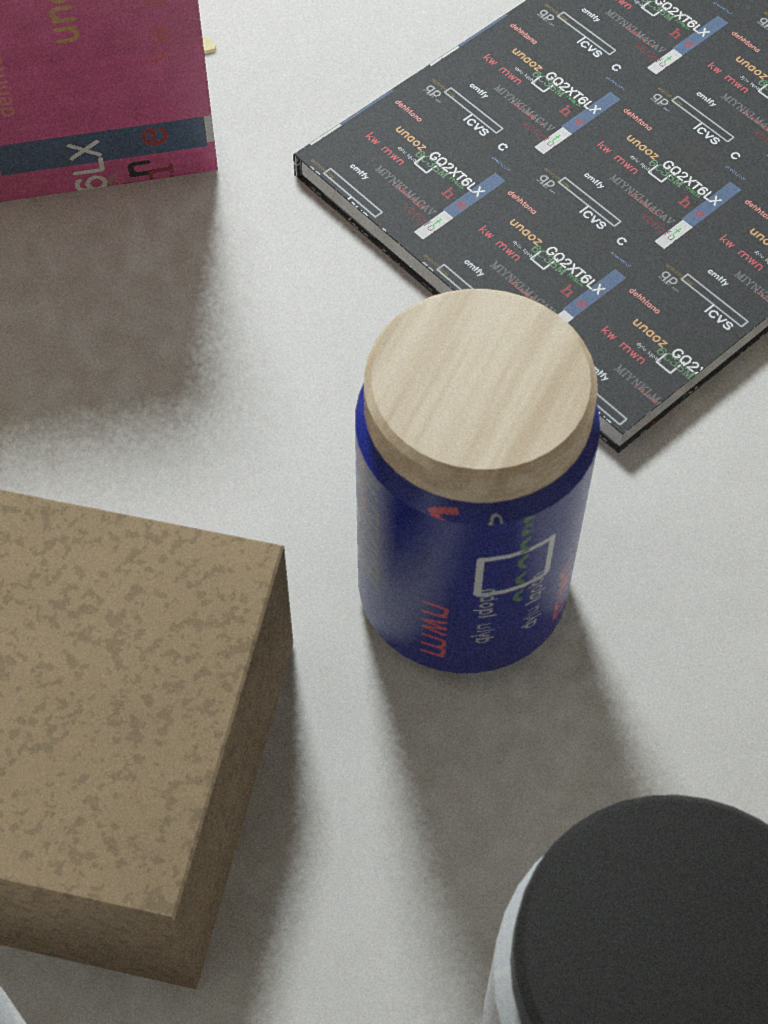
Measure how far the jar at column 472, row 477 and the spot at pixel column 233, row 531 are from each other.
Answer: about 144 millimetres
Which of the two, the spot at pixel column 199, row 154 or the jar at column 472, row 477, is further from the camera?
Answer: the spot at pixel column 199, row 154
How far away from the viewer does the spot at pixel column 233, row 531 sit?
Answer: about 559 millimetres
